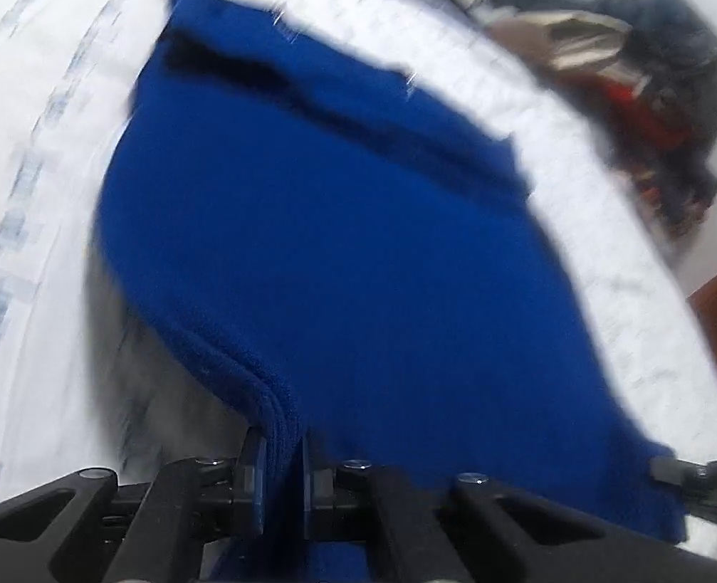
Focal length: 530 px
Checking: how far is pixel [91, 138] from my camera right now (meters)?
About 0.261m.
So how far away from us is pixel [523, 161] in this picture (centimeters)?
About 67.7cm.
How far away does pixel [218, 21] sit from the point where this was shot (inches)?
About 15.4in.
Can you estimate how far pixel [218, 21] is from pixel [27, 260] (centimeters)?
About 28.9cm.
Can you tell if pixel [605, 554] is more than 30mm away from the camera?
Yes.
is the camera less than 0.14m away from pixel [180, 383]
No.
